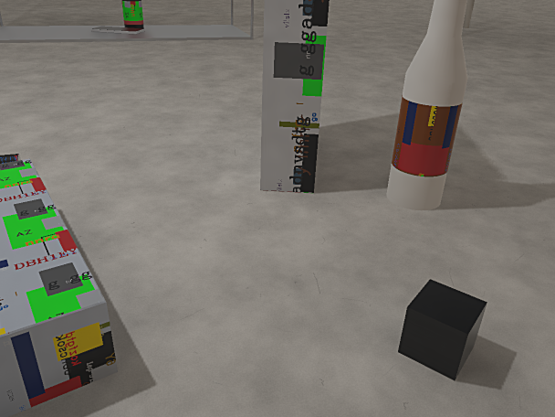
- What distance is the cube at (441, 327) from the camera at?
(A) 16.3 cm (B) 30.1 cm
- B
- From this vantage point, how far off is the bottle at (431, 106)?
(A) 31.4 cm (B) 21.3 cm (C) 14.4 cm (D) 46.5 cm
- D
- Estimate depth: the spot at pixel (84, 311).
(A) 17.4 cm (B) 27.2 cm
- B
- I want the one farther from the camera, the spot at pixel (300, 35) or the spot at pixel (38, 331).
(A) the spot at pixel (38, 331) (B) the spot at pixel (300, 35)
- B
